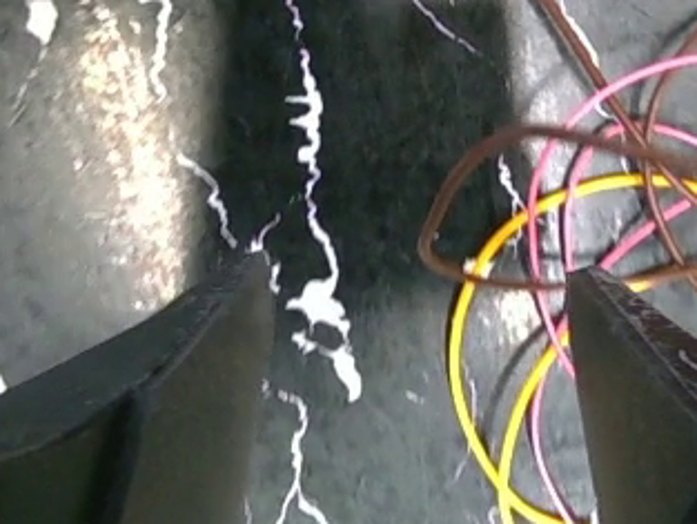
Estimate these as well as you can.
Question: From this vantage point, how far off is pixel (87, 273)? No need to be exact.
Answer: 7 in, roughly.

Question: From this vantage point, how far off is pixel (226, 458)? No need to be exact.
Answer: 5 in, roughly.

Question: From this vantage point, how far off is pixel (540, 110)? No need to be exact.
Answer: 6 in, roughly.

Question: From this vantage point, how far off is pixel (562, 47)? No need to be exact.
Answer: 6 in, roughly.

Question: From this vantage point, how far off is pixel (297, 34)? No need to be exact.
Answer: 6 in, roughly.

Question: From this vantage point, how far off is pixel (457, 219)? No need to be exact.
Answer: 6 in, roughly.

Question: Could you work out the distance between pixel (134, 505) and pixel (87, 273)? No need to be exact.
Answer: My estimate is 3 in.

